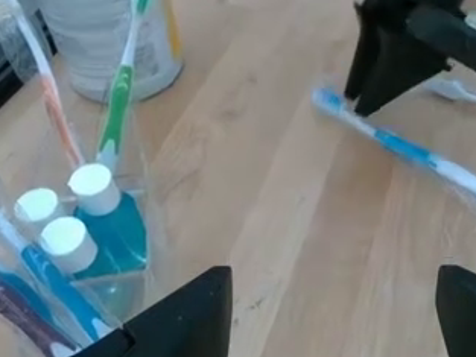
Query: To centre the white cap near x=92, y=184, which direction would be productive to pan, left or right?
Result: left
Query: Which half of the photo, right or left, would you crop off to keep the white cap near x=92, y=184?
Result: right
